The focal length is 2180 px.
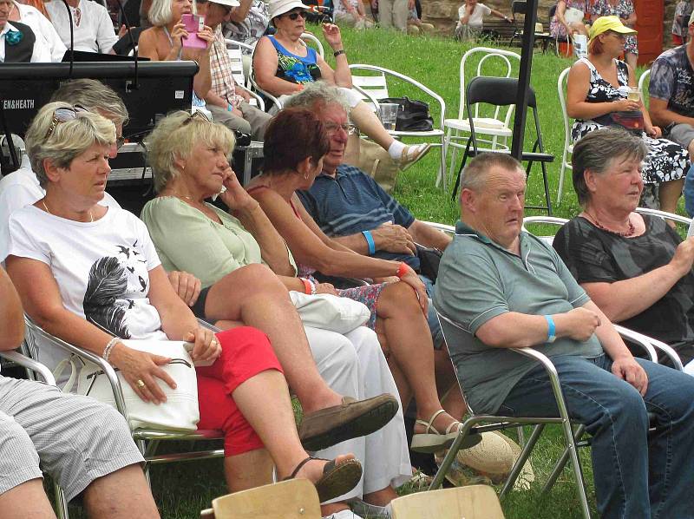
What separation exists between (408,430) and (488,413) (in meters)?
0.83

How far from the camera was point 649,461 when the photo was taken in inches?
293

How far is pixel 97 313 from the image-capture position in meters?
6.78

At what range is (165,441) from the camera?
27.4ft

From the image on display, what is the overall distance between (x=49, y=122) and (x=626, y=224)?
2834 millimetres

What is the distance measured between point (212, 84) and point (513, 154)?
3478 mm

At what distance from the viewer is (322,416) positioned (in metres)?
6.60

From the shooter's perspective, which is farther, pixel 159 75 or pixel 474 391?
pixel 159 75

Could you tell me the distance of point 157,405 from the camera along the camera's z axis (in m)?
6.35

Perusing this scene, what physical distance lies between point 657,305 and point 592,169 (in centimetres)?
60

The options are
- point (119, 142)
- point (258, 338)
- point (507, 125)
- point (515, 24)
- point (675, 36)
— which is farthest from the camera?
point (515, 24)

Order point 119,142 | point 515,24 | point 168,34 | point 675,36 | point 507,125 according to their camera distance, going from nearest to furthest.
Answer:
point 119,142, point 168,34, point 507,125, point 675,36, point 515,24

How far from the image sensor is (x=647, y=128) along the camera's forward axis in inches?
613

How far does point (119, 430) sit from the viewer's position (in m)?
5.78

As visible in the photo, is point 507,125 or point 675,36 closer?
point 507,125

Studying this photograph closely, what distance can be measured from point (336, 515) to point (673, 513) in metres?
1.22

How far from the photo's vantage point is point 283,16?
14891 mm

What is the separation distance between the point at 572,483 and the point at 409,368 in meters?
0.92

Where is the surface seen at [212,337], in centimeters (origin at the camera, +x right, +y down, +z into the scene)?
(-42, 24, 677)

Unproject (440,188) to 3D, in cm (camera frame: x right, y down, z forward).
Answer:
(74, -56, 1742)

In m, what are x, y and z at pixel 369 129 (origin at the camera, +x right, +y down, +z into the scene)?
(0.15, -0.86, 14.47)

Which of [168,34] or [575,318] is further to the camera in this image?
[168,34]

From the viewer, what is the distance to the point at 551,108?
25.1 m
